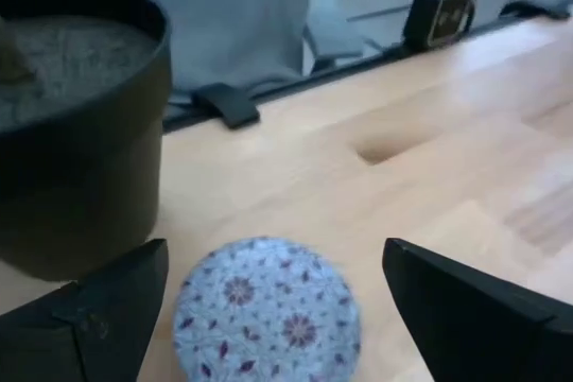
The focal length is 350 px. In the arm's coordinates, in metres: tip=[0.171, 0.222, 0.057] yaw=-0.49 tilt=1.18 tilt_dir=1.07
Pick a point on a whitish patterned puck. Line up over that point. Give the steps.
Whitish patterned puck: at (264, 308)
Spot straight below the gripper: (270, 293)
Offset right in the picture ≈ -0.003 m
Offset up in the picture ≈ -0.005 m
Picture right, in the arm's axes = (cos(yaw), sin(yaw)) = (cos(-0.49), sin(-0.49)) = (0.882, -0.471)
Picture up, in the arm's axes = (-sin(yaw), cos(yaw)) = (0.471, 0.882)
Move = offset right × picture right + offset up × picture up = -0.003 × (0.882, -0.471) + (-0.005) × (0.471, 0.882) = (-0.005, -0.003) m
Target = tip + move = (0.171, 0.222) + (-0.005, -0.003) = (0.166, 0.219) m
Distance to move = √((-0.005)² + (-0.003)²) = 0.006 m
Lined up to begin with (within 0.02 m)? 0.006 < 0.02, so yes
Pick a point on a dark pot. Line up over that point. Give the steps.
Dark pot: at (28, 138)
Spot straight below the gripper: (270, 293)
Offset right in the picture ≈ -0.072 m
Offset up in the picture ≈ 0.016 m
Picture right, in the arm's axes = (cos(yaw), sin(yaw)) = (cos(-0.49), sin(-0.49)) = (0.882, -0.471)
Picture up, in the arm's axes = (-sin(yaw), cos(yaw)) = (0.471, 0.882)
Move = offset right × picture right + offset up × picture up = -0.072 × (0.882, -0.471) + 0.016 × (0.471, 0.882) = (-0.056, 0.048) m
Target = tip + move = (0.171, 0.222) + (-0.056, 0.048) = (0.115, 0.270) m
Distance to move = √((-0.056)² + 0.048²) = 0.074 m
Lined up to begin with (within 0.02 m)? 0.074 ≥ 0.02, so no
